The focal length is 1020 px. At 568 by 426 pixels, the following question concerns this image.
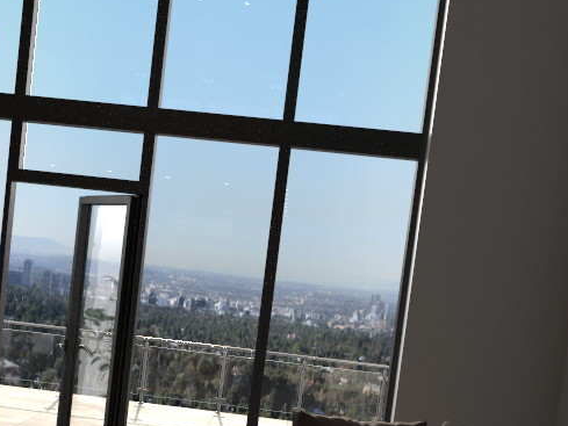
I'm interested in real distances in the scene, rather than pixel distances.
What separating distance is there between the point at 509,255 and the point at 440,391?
91cm

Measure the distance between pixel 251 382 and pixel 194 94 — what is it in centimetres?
187

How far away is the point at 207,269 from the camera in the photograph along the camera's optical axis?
6.54 metres

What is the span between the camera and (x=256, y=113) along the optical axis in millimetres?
6609

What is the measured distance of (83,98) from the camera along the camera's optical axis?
6.62 meters

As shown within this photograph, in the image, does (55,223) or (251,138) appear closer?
(251,138)

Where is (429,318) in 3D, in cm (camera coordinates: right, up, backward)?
(88, -64, -625)

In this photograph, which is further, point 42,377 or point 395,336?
point 42,377

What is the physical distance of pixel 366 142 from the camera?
256 inches

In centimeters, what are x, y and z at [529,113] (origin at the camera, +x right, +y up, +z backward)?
(143, 57, -634)

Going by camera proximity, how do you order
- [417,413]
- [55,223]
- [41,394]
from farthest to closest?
[55,223], [41,394], [417,413]

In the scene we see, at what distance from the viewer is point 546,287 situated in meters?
6.27

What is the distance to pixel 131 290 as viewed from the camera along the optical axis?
653 centimetres

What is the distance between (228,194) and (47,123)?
49.3 inches

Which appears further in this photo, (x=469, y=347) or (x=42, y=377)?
(x=42, y=377)

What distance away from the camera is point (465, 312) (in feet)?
20.5

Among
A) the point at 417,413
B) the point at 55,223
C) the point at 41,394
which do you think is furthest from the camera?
the point at 55,223

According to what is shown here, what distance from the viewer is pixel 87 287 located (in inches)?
277

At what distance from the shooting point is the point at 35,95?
6.62 metres

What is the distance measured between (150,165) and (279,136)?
826 mm

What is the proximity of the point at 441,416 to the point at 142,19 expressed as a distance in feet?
10.2

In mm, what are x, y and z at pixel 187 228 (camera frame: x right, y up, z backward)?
(-619, -96, -6560)

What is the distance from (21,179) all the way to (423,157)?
8.28 feet
